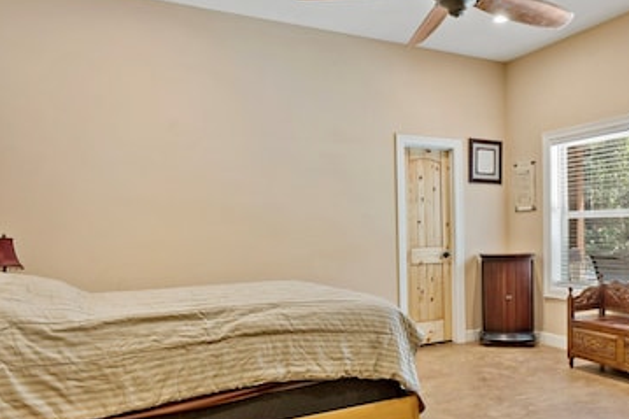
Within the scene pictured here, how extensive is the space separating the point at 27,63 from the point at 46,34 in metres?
0.25

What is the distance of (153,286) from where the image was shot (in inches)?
163

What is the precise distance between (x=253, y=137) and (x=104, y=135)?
3.65 feet

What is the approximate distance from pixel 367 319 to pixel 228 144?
2335 mm

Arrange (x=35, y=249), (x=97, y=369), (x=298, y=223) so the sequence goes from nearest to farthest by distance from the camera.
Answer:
(x=97, y=369) → (x=35, y=249) → (x=298, y=223)

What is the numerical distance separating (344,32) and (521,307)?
3139mm

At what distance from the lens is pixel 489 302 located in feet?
16.7

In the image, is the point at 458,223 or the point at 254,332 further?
the point at 458,223

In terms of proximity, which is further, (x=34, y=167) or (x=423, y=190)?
(x=423, y=190)

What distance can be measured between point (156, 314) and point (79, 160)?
2.17 m

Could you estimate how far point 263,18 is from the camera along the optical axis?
4586 millimetres

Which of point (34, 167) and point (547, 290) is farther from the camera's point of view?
point (547, 290)

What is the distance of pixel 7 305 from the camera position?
2.19 m

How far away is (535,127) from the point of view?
5.19m

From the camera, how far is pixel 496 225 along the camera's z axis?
5494 millimetres

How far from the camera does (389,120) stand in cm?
504

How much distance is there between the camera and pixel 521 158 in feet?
17.6

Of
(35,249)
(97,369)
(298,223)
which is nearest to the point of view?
(97,369)

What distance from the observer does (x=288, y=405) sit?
2.43 metres

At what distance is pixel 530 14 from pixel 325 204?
2.39 metres

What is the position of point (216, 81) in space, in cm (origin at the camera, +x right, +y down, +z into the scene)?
(-77, -102, 444)

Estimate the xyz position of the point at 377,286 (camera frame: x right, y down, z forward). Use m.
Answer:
(0.61, 0.74, 4.88)

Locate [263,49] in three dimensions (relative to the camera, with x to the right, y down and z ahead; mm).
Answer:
(-400, -1331, 4596)
